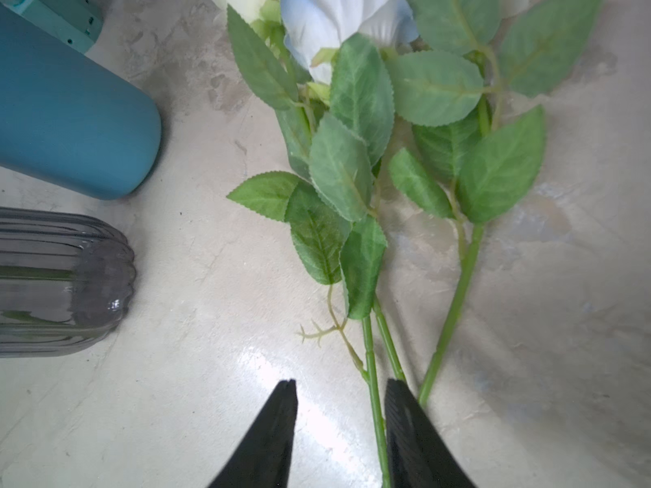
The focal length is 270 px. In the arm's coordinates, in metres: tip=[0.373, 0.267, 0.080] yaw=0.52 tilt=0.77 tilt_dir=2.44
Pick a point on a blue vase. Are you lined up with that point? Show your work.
Blue vase: pixel (50, 117)
Where the gripper would land, going straight down: (374, 369)
Error right in the image ≈ -0.198 m
Error up in the image ≈ 0.142 m
Image right, in the arm's axes = (cos(yaw), sin(yaw)) = (cos(0.52), sin(0.52)) = (0.868, 0.497)
Image up, in the arm's axes = (-sin(yaw), cos(yaw)) = (-0.497, 0.868)
Move = error right × image right + error up × image up = -0.198 × (0.868, 0.497) + 0.142 × (-0.497, 0.868) = (-0.242, 0.025) m
Goal = tip + move = (0.373, 0.267) + (-0.242, 0.025) = (0.131, 0.292) m
Length of the move = √((-0.242)² + 0.025²) = 0.243 m
Lined up (within 0.02 m)? 0.243 ≥ 0.02, so no
